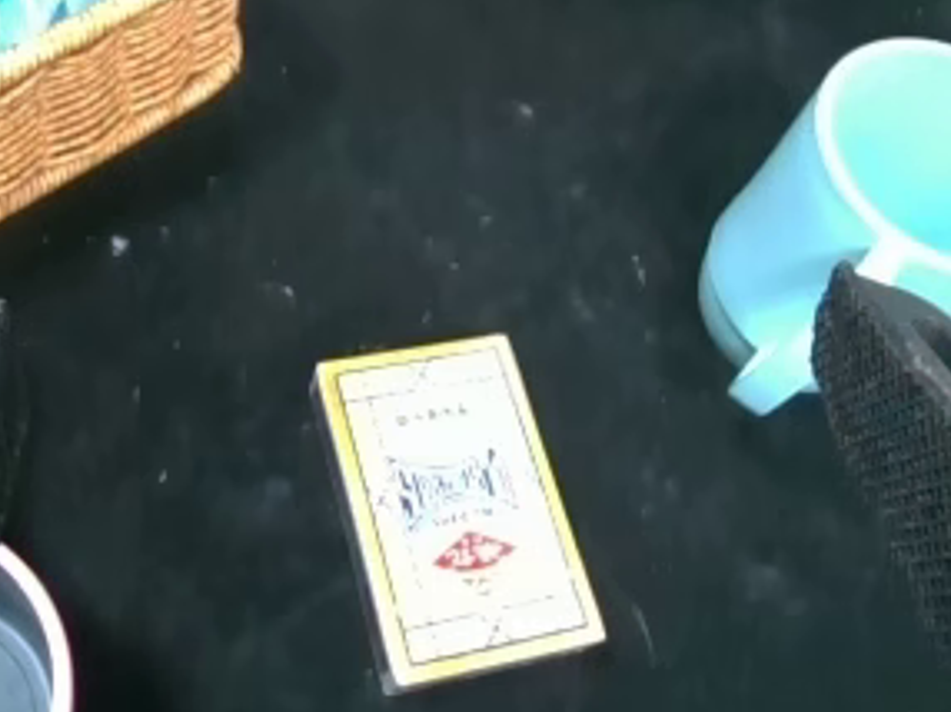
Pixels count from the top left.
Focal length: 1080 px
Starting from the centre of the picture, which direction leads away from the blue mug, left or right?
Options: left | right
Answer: left
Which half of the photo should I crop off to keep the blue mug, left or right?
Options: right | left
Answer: left
